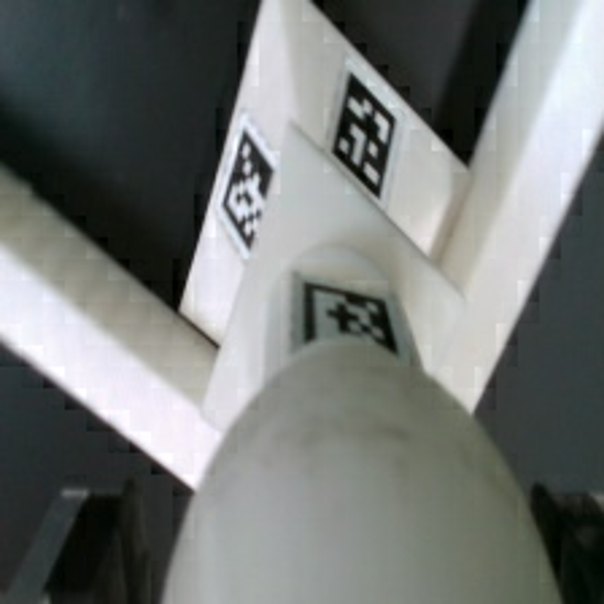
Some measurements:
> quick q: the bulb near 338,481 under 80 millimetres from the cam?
Yes.
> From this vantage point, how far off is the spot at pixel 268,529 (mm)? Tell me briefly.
Close to 48 millimetres.
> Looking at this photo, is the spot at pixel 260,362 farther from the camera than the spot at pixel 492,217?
No.
